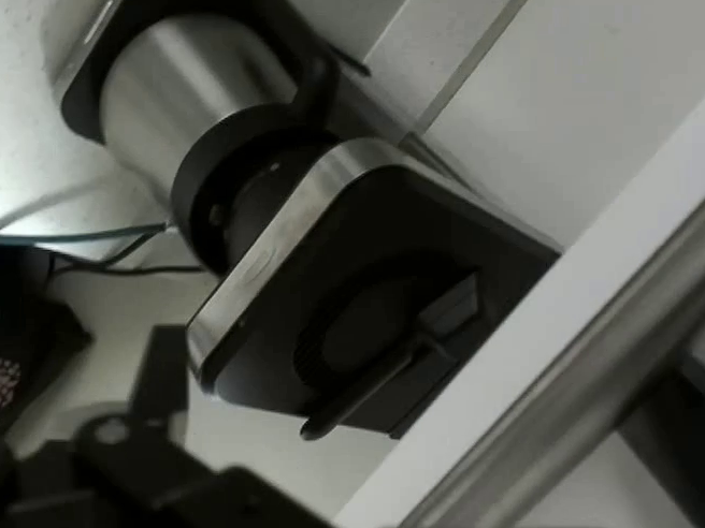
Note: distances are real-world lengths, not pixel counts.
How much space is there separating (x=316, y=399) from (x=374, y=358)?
43mm

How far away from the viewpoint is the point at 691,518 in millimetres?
141

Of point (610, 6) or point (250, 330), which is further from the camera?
point (610, 6)

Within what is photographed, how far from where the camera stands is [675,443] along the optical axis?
14.4 cm

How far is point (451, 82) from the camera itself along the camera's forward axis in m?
0.718

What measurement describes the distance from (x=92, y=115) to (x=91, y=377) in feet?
1.607

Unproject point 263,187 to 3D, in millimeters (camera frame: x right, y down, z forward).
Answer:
(-54, -47, 475)

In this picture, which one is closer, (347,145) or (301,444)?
(347,145)

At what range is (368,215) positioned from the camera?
1.307 feet

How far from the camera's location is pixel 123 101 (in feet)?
1.933

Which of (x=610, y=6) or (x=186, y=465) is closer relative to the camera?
(x=186, y=465)

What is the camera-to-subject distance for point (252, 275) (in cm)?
41.1

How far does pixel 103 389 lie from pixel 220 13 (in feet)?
1.820

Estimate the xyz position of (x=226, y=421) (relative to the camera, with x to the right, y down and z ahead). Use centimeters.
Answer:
(-13.4, 16.7, 81.8)

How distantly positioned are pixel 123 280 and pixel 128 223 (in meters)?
0.264

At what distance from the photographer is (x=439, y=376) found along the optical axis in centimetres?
52.3

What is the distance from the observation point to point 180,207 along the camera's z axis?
1.702 ft
